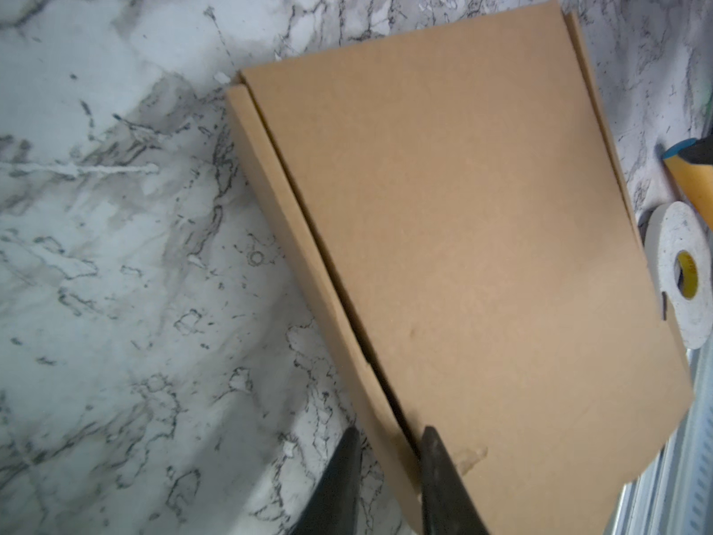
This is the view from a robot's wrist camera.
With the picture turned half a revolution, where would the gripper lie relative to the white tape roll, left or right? right
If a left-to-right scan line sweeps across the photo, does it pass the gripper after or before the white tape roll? before
